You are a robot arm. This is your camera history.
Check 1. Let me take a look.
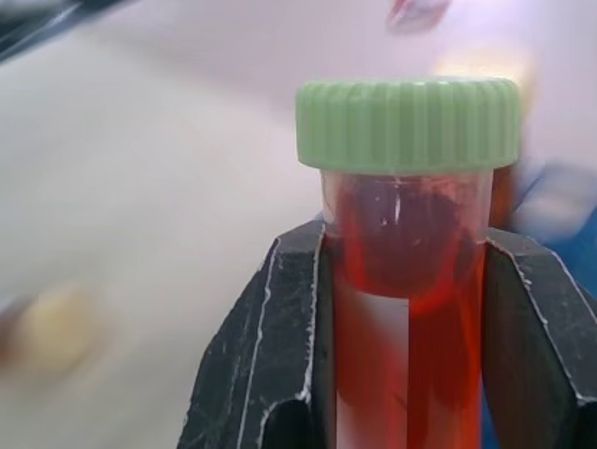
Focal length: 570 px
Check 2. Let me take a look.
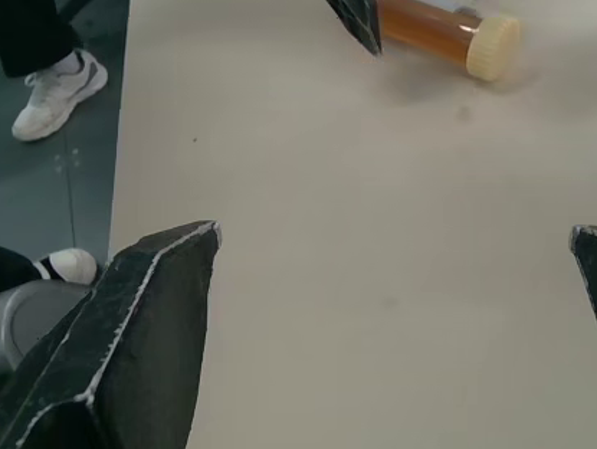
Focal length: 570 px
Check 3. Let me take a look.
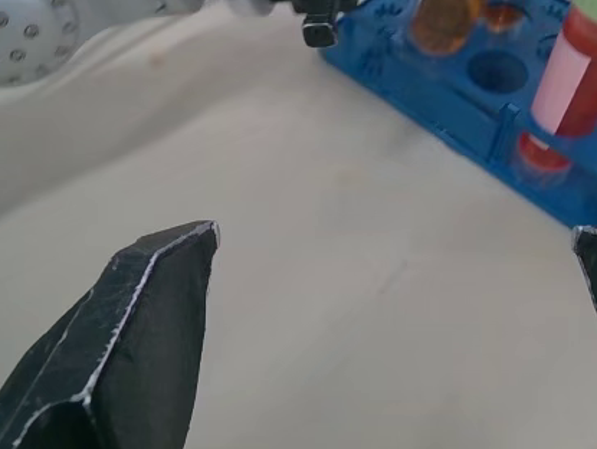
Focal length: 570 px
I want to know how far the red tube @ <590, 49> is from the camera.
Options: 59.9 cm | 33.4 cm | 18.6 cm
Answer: 18.6 cm
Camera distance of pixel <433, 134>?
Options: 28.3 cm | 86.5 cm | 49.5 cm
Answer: 28.3 cm
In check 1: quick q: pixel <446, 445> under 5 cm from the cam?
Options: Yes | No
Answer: No
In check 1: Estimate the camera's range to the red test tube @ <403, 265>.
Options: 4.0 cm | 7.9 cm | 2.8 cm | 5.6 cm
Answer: 7.9 cm
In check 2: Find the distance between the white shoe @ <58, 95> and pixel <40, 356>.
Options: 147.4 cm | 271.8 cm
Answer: 147.4 cm
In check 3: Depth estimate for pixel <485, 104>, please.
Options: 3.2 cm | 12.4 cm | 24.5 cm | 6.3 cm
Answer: 24.5 cm
